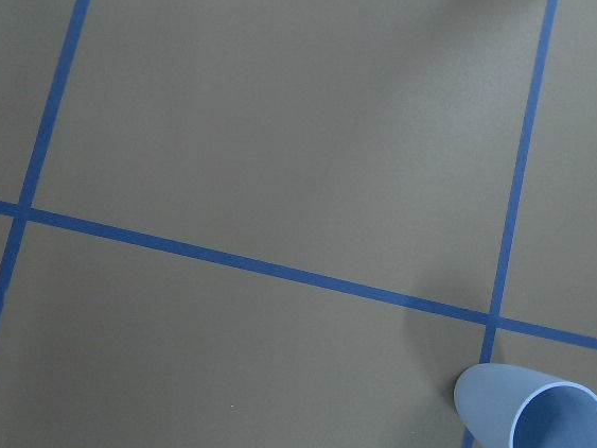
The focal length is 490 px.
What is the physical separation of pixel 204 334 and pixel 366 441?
0.535ft

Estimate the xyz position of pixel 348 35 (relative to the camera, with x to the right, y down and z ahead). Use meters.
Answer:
(0.043, -0.164, 0.427)

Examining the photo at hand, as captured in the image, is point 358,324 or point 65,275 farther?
point 358,324

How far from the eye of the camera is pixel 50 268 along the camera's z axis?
38.5cm

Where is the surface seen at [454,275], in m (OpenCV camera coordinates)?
(0.137, 0.045, 0.432)

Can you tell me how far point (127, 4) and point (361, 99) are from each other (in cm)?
20.6

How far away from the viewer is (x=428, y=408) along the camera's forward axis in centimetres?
42.4

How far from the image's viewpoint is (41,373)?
1.251 ft

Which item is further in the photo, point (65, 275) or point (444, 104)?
point (444, 104)

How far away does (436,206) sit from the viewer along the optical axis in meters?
0.43

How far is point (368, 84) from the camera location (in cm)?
42.8

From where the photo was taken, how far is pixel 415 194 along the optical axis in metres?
0.43

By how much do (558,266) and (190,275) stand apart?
328mm

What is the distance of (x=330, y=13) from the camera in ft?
1.40

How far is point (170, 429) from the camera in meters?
0.39

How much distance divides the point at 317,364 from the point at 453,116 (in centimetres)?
24.7

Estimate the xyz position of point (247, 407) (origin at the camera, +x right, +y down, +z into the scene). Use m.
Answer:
(-0.041, 0.148, 0.402)

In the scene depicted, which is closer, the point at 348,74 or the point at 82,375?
the point at 82,375

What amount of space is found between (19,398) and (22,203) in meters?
0.15

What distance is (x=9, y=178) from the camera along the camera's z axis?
384mm

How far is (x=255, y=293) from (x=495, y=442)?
0.21 meters
